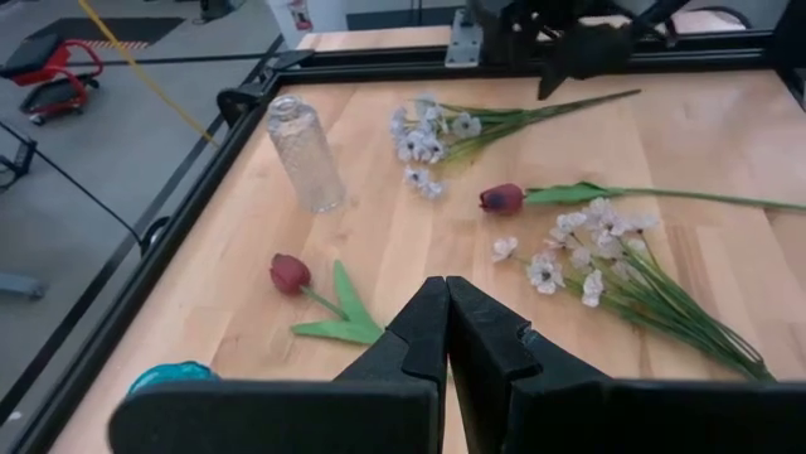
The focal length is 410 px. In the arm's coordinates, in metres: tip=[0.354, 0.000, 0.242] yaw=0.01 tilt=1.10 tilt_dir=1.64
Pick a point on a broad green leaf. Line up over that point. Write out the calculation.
Broad green leaf: at (563, 194)
Where the gripper would land: below the picture
Gap right in the picture ≈ 0.132 m
Gap up in the picture ≈ 0.259 m
Picture right, in the arm's axes = (cos(yaw), sin(yaw)) = (cos(0.01), sin(0.01)) = (1.000, 0.010)
Picture up, in the arm's axes = (-sin(yaw), cos(yaw)) = (-0.010, 1.000)
Move = gap right × picture right + gap up × picture up = 0.132 × (1.000, 0.010) + 0.259 × (-0.010, 1.000) = (0.129, 0.260) m
Target = tip + move = (0.354, 0.000) + (0.129, 0.260) = (0.483, 0.260) m
Distance to move = √(0.129² + 0.260²) = 0.290 m
Already lined up (within 0.02 m)? 0.290 ≥ 0.02, so no
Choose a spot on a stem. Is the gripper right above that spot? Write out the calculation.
Stem: at (309, 291)
Where the gripper would land: below the picture
Gap right in the picture ≈ -0.137 m
Gap up in the picture ≈ 0.174 m
Picture right, in the arm's axes = (cos(yaw), sin(yaw)) = (cos(0.01), sin(0.01)) = (1.000, 0.010)
Picture up, in the arm's axes = (-sin(yaw), cos(yaw)) = (-0.010, 1.000)
Move = gap right × picture right + gap up × picture up = -0.137 × (1.000, 0.010) + 0.174 × (-0.010, 1.000) = (-0.139, 0.173) m
Target = tip + move = (0.354, 0.000) + (-0.139, 0.173) = (0.215, 0.173) m
Distance to move = √((-0.139)² + 0.173²) = 0.222 m
Lined up (within 0.02 m)? 0.222 ≥ 0.02, so no
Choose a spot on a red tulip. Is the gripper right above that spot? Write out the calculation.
Red tulip: at (501, 199)
Where the gripper would land: below the picture
Gap right in the picture ≈ 0.066 m
Gap up in the picture ≈ 0.251 m
Picture right, in the arm's axes = (cos(yaw), sin(yaw)) = (cos(0.01), sin(0.01)) = (1.000, 0.010)
Picture up, in the arm's axes = (-sin(yaw), cos(yaw)) = (-0.010, 1.000)
Move = gap right × picture right + gap up × picture up = 0.066 × (1.000, 0.010) + 0.251 × (-0.010, 1.000) = (0.063, 0.252) m
Target = tip + move = (0.354, 0.000) + (0.063, 0.252) = (0.417, 0.252) m
Distance to move = √(0.063² + 0.252²) = 0.260 m
Lined up (within 0.02 m)? 0.260 ≥ 0.02, so no
